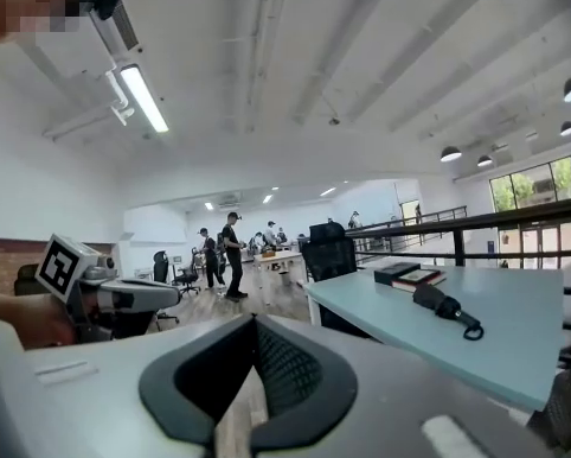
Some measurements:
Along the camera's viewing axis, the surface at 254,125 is 328.5 centimetres out.
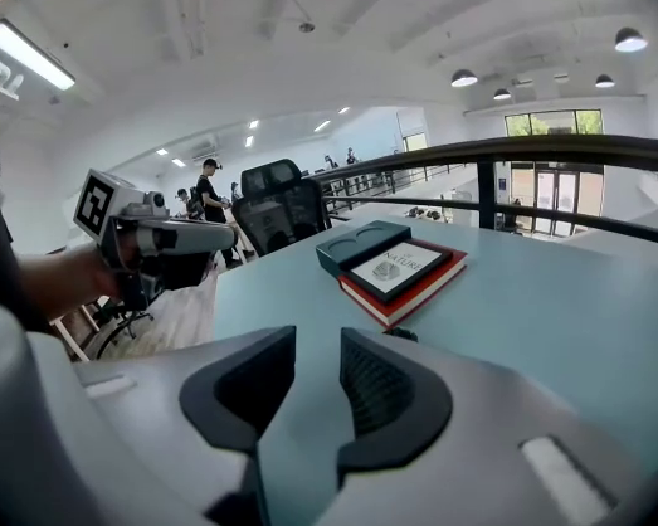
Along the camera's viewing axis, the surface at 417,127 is 426.3 centimetres out.
